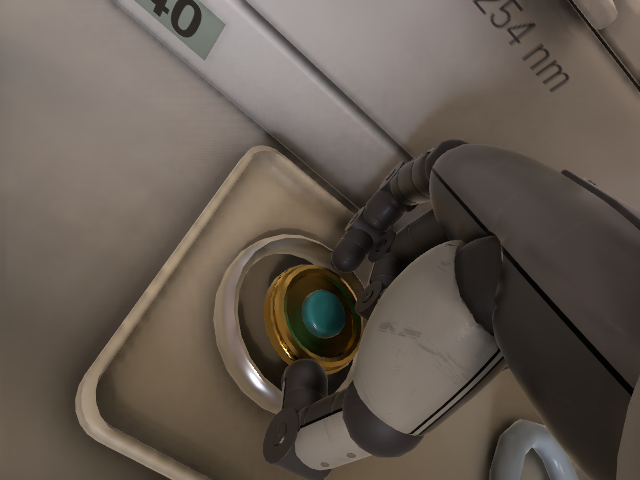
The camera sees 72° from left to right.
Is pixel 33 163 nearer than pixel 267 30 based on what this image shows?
Yes

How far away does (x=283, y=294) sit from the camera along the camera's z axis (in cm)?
13.9

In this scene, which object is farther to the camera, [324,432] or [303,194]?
[303,194]

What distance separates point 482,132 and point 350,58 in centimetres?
5.7

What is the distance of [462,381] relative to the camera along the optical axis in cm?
7.8

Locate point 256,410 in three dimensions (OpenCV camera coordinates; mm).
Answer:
(-20, 54, 140)

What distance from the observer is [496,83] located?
152 millimetres

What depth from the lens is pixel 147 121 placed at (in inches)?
6.44

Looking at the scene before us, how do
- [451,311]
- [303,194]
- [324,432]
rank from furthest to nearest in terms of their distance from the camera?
[303,194]
[324,432]
[451,311]

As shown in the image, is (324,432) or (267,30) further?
(267,30)

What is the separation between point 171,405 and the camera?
125 mm

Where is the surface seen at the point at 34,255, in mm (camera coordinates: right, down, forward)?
(-80, 4, 123)

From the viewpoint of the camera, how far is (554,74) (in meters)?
0.144

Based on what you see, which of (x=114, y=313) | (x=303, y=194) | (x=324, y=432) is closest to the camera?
(x=324, y=432)

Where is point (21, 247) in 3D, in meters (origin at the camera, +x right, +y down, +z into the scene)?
(-0.083, 0.002, 0.122)

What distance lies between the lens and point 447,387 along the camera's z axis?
0.257ft

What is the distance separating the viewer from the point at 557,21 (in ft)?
0.438

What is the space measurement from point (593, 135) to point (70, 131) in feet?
0.585

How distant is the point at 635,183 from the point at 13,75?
21.8 cm

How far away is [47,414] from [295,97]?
0.449ft

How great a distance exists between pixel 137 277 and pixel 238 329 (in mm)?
36

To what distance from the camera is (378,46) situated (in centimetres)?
15.5

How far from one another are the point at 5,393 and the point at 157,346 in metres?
0.037
